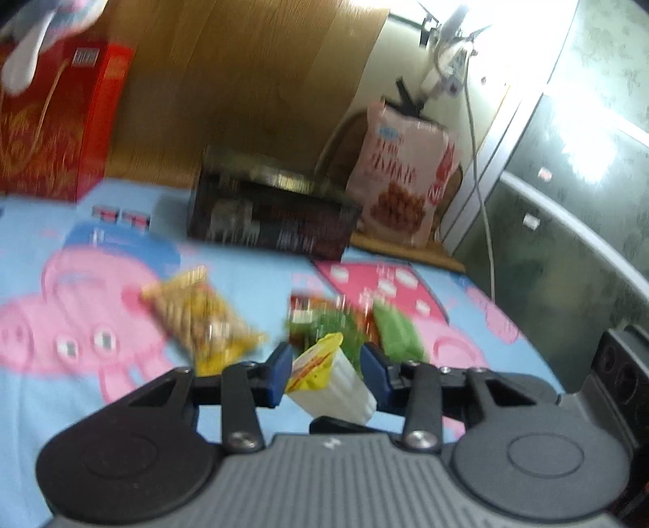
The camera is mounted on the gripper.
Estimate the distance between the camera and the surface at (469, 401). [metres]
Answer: 0.079 m
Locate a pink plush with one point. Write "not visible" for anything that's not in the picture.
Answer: not visible
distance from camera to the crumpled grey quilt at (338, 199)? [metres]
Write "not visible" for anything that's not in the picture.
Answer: not visible
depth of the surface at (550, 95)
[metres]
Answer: 0.474 m
